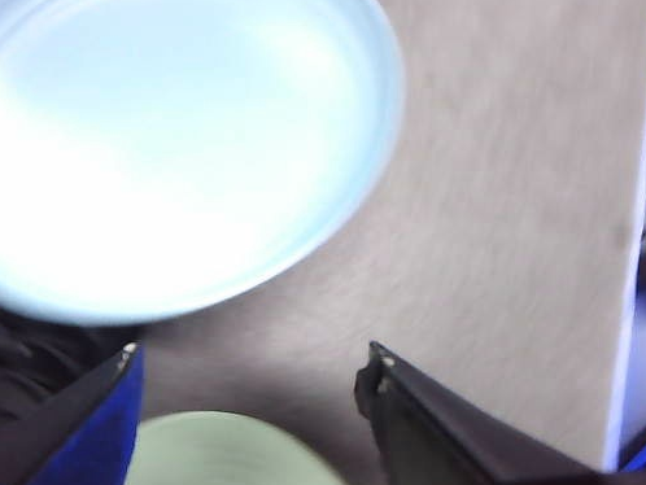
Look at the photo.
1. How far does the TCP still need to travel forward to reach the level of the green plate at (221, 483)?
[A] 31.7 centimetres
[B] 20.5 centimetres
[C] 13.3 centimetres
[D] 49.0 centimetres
[C]
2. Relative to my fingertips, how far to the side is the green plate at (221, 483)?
left by 1.8 centimetres
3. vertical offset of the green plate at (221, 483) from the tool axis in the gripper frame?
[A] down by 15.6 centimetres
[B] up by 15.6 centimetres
[A]
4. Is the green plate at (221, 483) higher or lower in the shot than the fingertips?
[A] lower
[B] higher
[A]
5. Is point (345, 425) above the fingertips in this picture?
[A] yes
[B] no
[B]
